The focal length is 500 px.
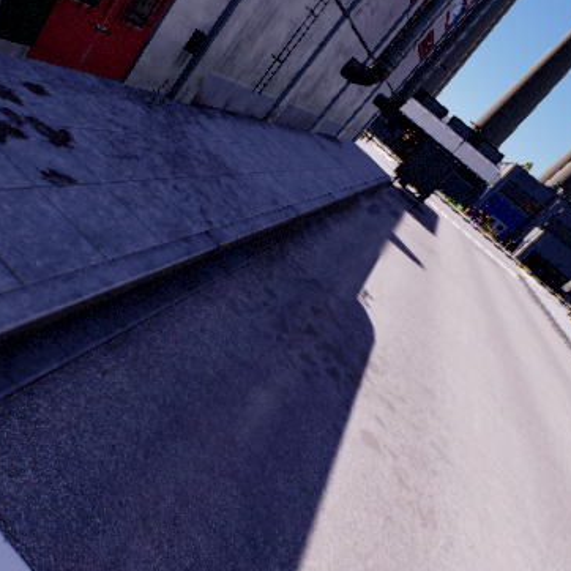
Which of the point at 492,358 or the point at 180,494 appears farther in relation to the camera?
the point at 492,358

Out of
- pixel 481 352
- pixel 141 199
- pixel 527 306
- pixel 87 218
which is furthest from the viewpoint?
pixel 527 306

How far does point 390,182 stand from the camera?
127 ft

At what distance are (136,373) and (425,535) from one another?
4.03 m

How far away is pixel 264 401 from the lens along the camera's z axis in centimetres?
611

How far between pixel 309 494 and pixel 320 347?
3090 millimetres

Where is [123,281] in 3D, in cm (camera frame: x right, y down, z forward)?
(-177, -5, 535)

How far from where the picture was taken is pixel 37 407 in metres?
3.87

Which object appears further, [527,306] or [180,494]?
[527,306]

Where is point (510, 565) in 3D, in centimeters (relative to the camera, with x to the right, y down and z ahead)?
(293, 368, 738)

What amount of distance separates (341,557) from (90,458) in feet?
8.78

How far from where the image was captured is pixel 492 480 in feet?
30.0

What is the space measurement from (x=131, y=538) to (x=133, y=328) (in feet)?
7.24

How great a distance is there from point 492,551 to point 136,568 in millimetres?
5525

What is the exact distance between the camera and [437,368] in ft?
38.6

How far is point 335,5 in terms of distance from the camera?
56.3 feet

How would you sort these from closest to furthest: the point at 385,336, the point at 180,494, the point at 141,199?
the point at 180,494, the point at 141,199, the point at 385,336

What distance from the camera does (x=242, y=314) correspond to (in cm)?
730

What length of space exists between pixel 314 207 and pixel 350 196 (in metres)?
7.48

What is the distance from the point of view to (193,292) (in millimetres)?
6680

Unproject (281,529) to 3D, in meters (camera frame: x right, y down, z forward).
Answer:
(-0.07, 2.20, 4.84)

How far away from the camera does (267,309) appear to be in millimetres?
7986

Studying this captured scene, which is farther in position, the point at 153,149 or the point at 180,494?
the point at 153,149
